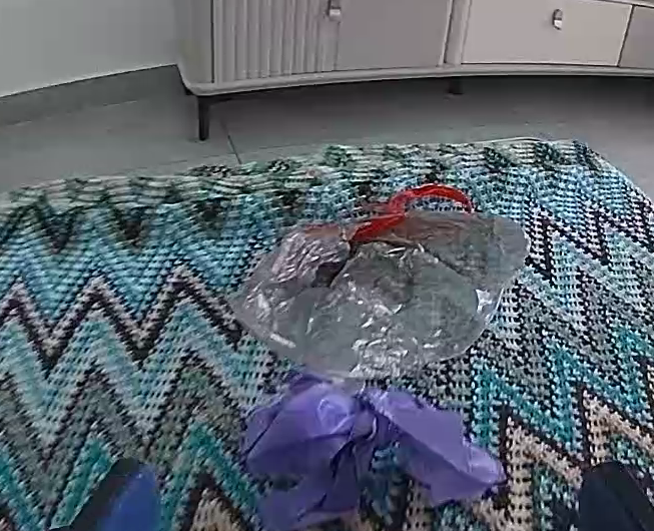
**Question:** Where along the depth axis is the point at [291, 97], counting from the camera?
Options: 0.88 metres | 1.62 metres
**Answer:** 1.62 metres

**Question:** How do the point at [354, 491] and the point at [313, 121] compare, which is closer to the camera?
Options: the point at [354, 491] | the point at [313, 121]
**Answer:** the point at [354, 491]

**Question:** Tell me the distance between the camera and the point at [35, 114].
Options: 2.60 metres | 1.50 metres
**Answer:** 1.50 metres

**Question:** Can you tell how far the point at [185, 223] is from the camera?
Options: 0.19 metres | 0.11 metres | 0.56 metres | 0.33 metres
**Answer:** 0.33 metres

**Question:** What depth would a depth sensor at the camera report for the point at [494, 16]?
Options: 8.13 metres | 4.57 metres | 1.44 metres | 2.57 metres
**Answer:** 1.44 metres

